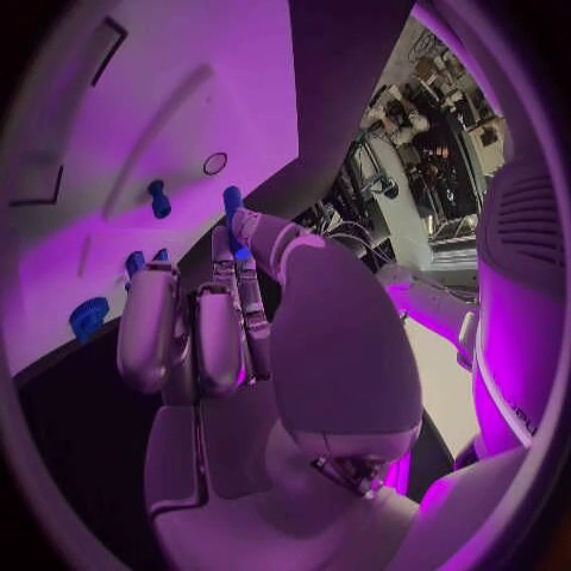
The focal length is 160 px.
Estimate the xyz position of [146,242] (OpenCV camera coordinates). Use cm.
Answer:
(-13.9, -3.6, 13.1)

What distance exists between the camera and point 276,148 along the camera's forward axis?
154 millimetres

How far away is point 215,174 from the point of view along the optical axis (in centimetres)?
12.9

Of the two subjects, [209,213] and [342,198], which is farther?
[342,198]

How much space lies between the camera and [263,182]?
0.690ft

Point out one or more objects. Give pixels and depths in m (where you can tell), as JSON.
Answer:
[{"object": "blue peg", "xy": [158, 198], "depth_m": 0.086}, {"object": "board", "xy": [180, 96]}]

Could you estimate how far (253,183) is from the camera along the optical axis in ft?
0.643

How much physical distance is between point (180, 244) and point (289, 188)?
0.215 metres

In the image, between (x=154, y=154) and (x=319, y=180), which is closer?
(x=154, y=154)

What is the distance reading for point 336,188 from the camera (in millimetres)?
498

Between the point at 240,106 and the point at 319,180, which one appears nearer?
the point at 240,106

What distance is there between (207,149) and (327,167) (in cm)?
28.5

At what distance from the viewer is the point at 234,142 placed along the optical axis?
4.37 inches

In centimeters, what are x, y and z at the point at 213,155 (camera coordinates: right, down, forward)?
(-5.4, -8.3, 10.7)

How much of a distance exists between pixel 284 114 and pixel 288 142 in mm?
42

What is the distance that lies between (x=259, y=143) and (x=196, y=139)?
6.7 cm

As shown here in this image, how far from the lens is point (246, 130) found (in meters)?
0.107

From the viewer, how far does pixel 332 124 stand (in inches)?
6.47
